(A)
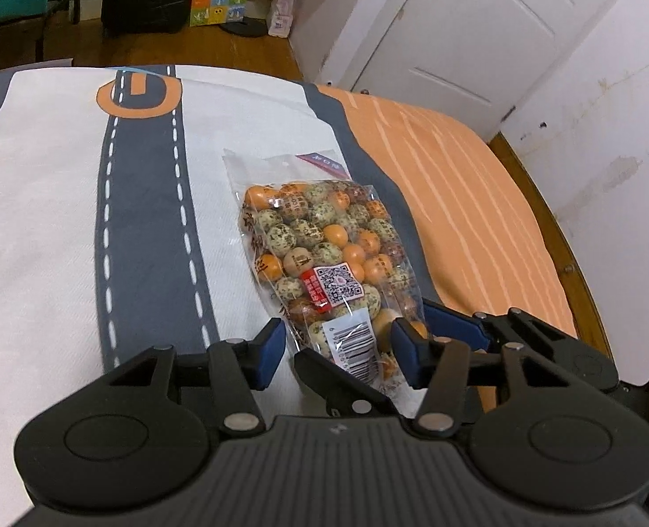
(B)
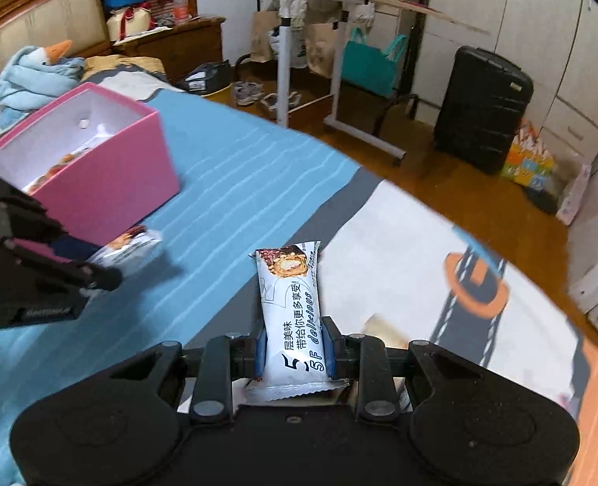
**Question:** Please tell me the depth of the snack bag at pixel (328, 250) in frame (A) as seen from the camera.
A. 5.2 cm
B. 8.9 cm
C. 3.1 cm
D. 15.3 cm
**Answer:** D

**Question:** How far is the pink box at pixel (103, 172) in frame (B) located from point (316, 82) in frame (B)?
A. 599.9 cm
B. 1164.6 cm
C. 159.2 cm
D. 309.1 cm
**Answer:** C

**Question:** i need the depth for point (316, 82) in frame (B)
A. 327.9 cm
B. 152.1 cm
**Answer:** B

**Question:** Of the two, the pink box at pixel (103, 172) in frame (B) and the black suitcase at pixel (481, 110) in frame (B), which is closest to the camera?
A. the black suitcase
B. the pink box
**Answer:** B

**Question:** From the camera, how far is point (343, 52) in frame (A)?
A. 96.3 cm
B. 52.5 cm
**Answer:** A

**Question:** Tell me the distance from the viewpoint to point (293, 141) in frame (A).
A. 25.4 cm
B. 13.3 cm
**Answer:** A

